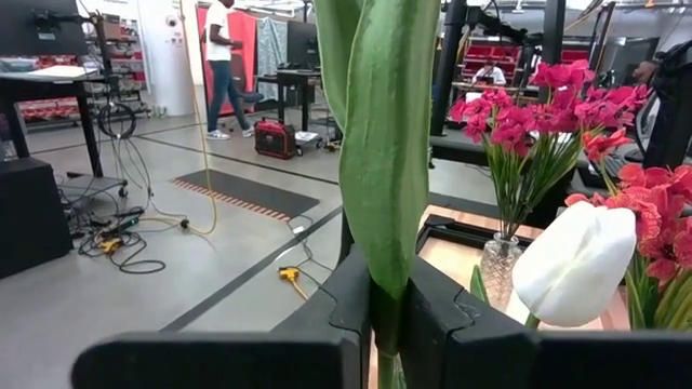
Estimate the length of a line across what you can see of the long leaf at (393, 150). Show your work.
Real span ≈ 2.0 cm
Opposite edges: (343, 147), (427, 152)
Span in the image = √((427 - 343)² + (152 - 147)²) = 84 px
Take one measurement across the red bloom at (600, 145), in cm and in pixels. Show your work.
Real span ≈ 2.7 cm
Opposite edges: (584, 147), (624, 144)
Span in the image = √((624 - 584)² + (147 - 144)²) = 40 px
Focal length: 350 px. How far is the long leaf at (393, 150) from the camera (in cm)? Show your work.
Distance = focal length × real span / span in the image = 350 × 2.0 / 84 = 8.3 cm
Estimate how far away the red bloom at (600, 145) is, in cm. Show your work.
Distance = focal length × real span / span in the image = 350 × 2.7 / 40 = 23.6 cm
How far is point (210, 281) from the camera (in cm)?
194.4
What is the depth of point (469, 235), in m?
0.781
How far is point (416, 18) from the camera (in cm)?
7.2
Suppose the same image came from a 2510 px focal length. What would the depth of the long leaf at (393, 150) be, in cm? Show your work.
Distance = focal length × real span / span in the image = 2510 × 2.0 / 84 = 59.8 cm
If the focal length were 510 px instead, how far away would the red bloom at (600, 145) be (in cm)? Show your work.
Distance = focal length × real span / span in the image = 510 × 2.7 / 40 = 34.4 cm
